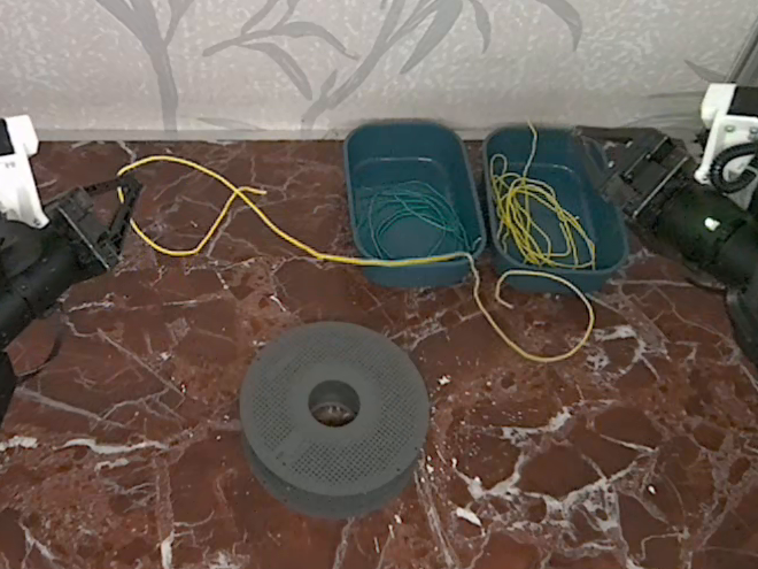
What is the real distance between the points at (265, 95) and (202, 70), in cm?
9.9
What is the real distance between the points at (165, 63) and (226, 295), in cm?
35.0
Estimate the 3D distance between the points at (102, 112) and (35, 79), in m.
0.107
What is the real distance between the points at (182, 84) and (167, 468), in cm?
54.6
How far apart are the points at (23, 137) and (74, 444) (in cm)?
42.0
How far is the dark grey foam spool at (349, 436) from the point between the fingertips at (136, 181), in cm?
35.5
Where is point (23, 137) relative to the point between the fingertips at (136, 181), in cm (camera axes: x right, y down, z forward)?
-7.7, -3.2, -6.7
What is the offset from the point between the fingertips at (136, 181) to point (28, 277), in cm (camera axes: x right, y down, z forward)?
-6.2, 7.5, -10.6
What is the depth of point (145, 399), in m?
0.973
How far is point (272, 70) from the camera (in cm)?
119.4
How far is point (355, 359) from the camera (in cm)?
92.8
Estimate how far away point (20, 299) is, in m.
0.618
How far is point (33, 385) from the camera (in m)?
0.987
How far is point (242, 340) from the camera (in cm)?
102.2
